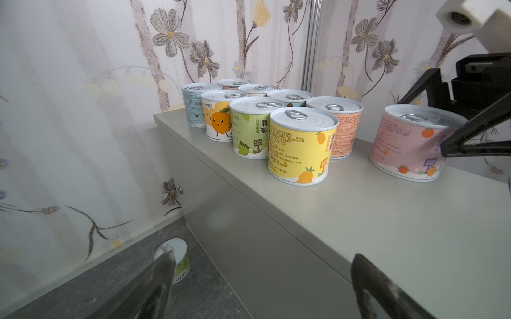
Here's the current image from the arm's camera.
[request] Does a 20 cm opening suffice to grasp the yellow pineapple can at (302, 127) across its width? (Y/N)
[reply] Y.
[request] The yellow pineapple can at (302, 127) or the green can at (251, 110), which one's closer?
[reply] yellow pineapple can
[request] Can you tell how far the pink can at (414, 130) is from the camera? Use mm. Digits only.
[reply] 181
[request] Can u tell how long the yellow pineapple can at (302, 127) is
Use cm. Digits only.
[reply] 9.3
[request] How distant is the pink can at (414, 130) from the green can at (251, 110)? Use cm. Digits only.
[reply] 17.5
